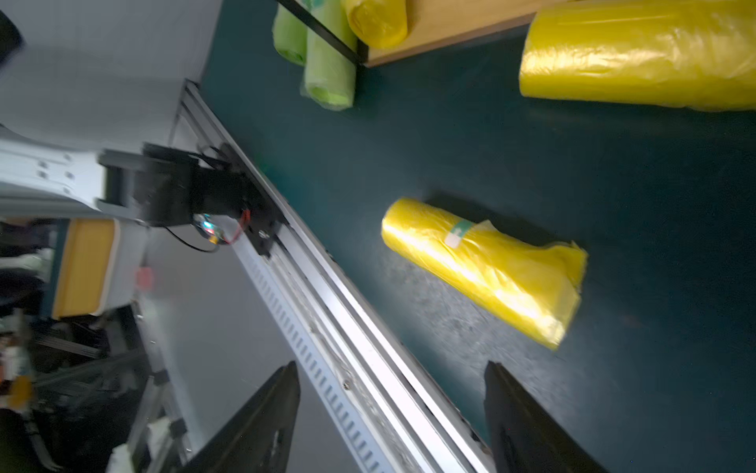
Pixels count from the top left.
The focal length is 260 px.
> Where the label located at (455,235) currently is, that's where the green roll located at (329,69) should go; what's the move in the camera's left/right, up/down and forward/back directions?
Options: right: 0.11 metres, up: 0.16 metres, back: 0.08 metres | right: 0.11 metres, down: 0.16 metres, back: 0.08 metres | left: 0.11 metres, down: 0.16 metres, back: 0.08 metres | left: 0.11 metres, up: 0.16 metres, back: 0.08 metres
right: 0.11 metres, down: 0.16 metres, back: 0.08 metres
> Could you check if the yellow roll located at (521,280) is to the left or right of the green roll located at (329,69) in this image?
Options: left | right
right
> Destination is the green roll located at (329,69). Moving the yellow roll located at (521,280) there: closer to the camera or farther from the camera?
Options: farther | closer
farther
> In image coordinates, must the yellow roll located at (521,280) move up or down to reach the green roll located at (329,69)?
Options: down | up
up
